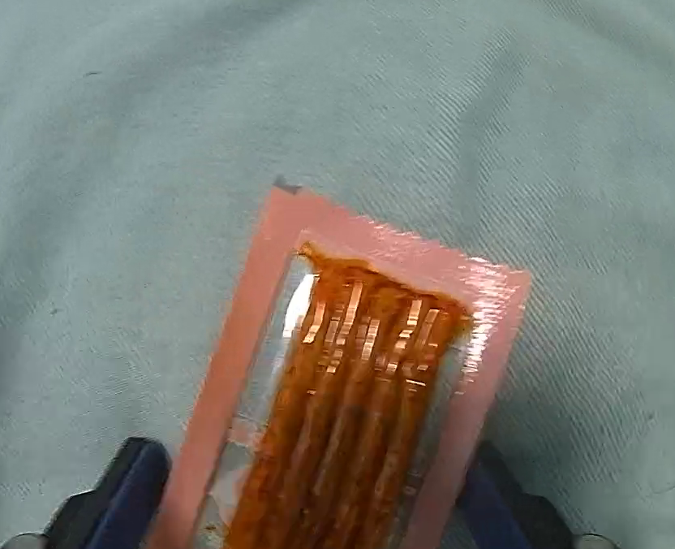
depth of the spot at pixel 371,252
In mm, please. 119 millimeters.
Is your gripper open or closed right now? My gripper is open, with its two fingers apart.
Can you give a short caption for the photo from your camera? Snack packet on a green cloth
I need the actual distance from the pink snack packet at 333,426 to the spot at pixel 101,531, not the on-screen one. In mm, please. 55 millimeters.
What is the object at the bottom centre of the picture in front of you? A pink-edged clear packet of brown sticks
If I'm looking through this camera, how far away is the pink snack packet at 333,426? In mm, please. 107 millimeters.
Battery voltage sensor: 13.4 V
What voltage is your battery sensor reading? My battery sensor is reading 13.4 V.
